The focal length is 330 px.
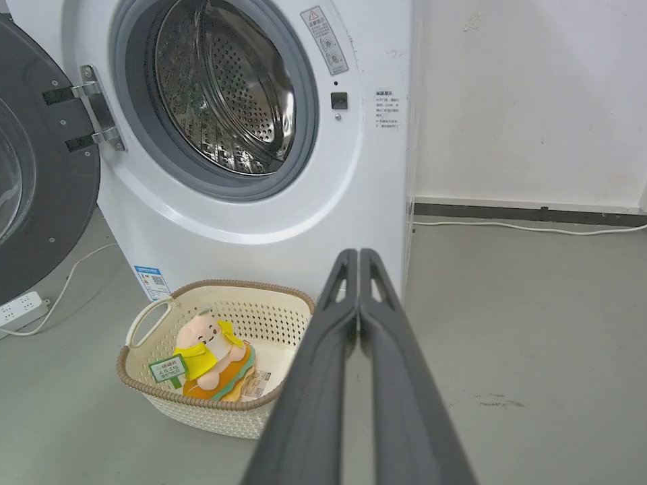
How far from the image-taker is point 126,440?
588mm

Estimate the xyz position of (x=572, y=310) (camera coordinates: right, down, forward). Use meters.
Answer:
(0.566, 0.153, 0.696)

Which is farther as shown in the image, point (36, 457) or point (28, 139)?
point (36, 457)

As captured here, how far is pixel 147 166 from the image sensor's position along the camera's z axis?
0.638 meters

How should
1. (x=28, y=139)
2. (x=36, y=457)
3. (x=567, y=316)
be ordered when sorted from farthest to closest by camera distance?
(x=567, y=316) → (x=36, y=457) → (x=28, y=139)

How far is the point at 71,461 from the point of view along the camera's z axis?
56.6cm

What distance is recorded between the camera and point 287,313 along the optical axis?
0.656 m

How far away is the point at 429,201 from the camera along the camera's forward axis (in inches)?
40.74

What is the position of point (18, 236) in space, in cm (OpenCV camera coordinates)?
(-47.5, -0.9, 54.7)

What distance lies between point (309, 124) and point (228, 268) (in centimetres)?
33.3

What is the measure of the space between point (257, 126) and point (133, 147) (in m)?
0.266

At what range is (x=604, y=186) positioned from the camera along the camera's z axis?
872mm

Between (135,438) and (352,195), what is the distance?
0.571 metres

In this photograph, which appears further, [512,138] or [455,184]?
[455,184]

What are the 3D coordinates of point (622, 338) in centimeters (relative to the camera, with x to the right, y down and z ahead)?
(62.6, 20.0, 62.1)

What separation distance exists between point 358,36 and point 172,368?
1.821 feet

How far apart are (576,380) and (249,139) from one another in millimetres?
827

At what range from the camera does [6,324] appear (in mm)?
844

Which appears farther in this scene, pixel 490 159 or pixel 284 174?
pixel 490 159

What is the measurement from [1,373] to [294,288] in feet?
2.268

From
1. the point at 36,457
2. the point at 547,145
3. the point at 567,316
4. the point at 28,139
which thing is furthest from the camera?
the point at 547,145

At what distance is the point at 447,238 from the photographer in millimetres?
979

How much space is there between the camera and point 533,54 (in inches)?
30.58
